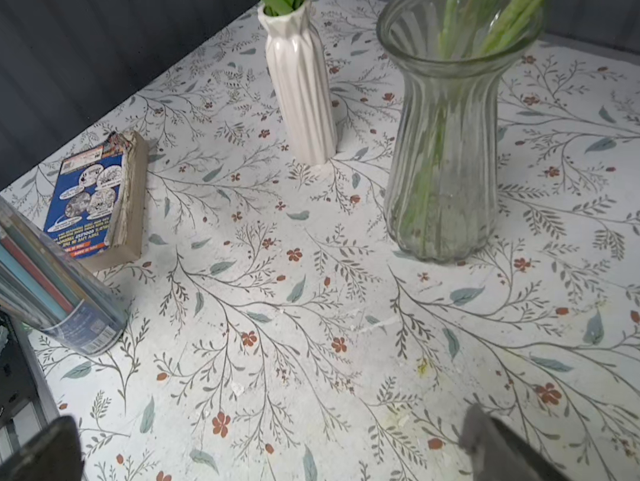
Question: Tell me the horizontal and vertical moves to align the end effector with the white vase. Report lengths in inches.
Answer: Right 0.7 in; up 0.0 in

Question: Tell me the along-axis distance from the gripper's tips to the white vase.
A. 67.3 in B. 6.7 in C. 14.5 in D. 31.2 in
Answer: C.

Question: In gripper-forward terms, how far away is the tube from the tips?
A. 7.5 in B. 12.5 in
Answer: A.

